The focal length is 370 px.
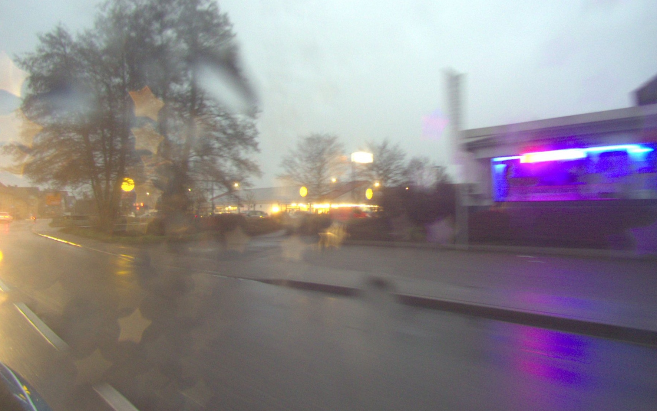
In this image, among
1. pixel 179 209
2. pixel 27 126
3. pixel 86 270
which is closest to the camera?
pixel 86 270

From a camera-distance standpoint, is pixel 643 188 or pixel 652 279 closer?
pixel 652 279

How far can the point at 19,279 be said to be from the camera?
830 cm

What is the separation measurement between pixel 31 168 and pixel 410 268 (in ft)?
93.2

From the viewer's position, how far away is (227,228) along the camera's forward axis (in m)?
20.1

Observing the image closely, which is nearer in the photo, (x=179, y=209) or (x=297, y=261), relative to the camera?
(x=297, y=261)

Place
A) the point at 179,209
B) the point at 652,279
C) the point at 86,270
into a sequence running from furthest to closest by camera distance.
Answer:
the point at 179,209, the point at 86,270, the point at 652,279

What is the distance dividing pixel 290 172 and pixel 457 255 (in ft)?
68.2

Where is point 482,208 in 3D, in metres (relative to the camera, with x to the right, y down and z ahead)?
(6.17, 0.12, 15.08)

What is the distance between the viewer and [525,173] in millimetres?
16848

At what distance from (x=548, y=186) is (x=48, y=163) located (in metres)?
31.4

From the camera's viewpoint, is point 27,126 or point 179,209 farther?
point 27,126

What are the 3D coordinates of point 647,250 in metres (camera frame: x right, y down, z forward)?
(8.33, 1.14, 9.94)

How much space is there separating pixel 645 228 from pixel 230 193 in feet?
57.8

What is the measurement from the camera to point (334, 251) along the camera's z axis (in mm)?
14424

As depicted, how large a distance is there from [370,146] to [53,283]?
29438mm

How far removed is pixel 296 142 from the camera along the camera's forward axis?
29734 millimetres

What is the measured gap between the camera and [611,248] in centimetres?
1044

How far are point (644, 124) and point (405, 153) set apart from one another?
73.8 feet

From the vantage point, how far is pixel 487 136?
15037 millimetres

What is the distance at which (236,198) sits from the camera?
84.0ft

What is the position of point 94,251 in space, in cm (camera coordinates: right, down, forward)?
(-998, 192, 1545)

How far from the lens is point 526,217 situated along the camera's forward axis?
40.3ft
